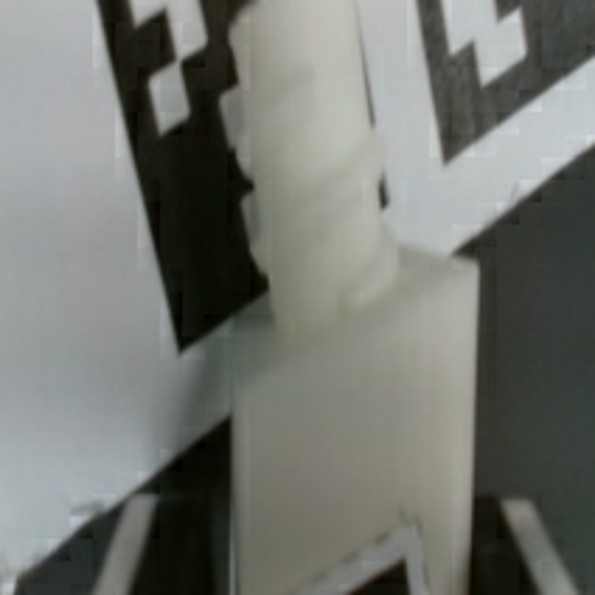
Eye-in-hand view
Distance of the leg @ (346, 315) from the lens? 61mm
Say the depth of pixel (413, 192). 98mm
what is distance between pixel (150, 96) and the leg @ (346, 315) 50mm
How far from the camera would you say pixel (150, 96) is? 87mm
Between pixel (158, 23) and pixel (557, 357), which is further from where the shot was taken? pixel (557, 357)
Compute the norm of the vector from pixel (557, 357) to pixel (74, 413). 110mm
